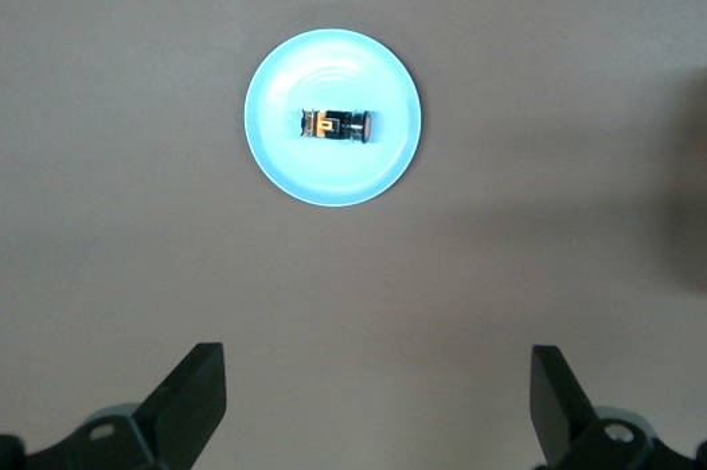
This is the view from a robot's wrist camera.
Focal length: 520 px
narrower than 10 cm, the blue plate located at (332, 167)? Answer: No.
